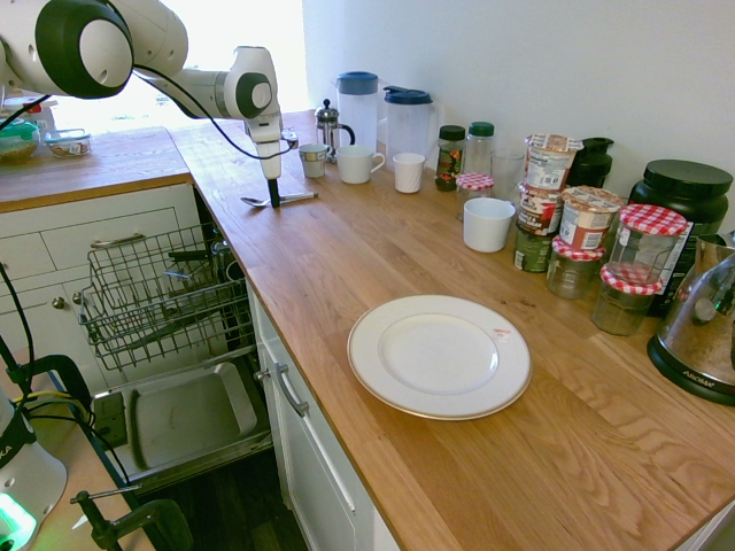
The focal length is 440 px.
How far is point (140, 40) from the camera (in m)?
0.596
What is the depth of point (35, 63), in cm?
47.6
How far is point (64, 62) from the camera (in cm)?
46.6
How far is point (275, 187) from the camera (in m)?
1.038
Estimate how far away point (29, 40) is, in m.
0.464
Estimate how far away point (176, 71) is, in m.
0.682
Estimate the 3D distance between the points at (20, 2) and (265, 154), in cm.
49.9
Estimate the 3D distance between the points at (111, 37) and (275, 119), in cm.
48.8
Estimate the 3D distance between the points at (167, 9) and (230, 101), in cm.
22.3
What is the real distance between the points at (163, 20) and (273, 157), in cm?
36.1
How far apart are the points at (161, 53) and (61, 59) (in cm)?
19.3
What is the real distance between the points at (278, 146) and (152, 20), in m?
0.371
